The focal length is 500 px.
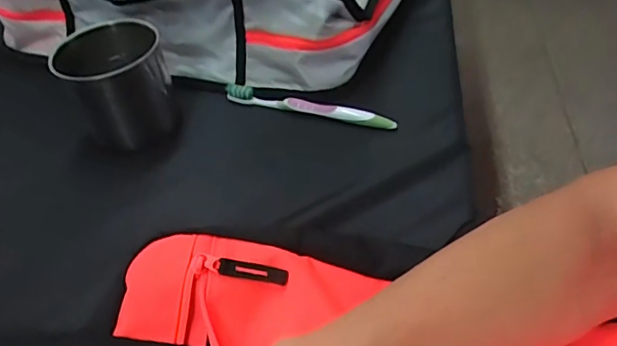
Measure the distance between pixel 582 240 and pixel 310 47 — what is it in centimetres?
32.6

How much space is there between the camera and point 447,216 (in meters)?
0.42

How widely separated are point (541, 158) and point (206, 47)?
4.224ft

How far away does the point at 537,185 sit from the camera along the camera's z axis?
149.9cm

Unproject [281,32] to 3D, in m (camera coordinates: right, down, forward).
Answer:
(-0.029, -0.149, 0.535)

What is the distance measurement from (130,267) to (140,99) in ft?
0.77

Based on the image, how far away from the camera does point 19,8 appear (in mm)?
622

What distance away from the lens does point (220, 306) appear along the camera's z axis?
31.1 centimetres

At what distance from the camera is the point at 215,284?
313 mm

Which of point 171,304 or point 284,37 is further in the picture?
point 284,37

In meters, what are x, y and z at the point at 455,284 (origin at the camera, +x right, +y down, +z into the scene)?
(0.081, 0.061, 0.275)

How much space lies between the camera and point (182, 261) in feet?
1.04

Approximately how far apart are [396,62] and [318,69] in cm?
21.5

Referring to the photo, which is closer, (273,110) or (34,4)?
(273,110)

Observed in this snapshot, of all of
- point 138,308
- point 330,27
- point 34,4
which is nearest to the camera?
point 138,308

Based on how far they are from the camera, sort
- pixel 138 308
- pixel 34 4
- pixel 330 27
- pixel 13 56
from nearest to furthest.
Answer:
1. pixel 138 308
2. pixel 330 27
3. pixel 34 4
4. pixel 13 56

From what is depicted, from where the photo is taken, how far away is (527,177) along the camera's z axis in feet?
4.93

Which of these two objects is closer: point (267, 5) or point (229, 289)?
point (229, 289)

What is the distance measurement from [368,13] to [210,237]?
0.37 metres

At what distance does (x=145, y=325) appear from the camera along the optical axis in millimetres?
308

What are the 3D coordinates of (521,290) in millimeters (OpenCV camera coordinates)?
(119, 66, 278)

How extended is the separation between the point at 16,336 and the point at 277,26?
0.37 meters

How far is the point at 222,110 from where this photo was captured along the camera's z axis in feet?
1.82
